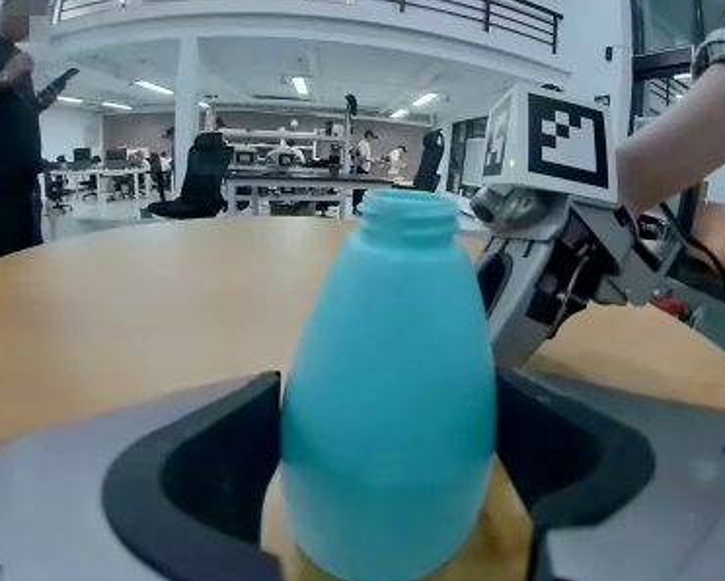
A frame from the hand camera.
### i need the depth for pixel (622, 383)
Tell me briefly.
Looks like 7.7 inches.

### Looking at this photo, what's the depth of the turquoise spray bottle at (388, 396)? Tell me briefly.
Estimated at 2.6 inches.

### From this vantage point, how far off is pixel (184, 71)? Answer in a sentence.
It's roughly 95.6 inches from the lens.

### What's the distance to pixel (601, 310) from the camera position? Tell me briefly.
Roughly 12.5 inches from the viewpoint.

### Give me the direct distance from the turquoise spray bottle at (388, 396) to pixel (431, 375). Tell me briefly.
Close to 0.4 inches.

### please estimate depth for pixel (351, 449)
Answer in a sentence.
The depth is 2.8 inches.

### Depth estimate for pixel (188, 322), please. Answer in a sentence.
I'd estimate 10.1 inches.

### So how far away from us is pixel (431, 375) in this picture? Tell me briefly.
About 2.6 inches from the camera.

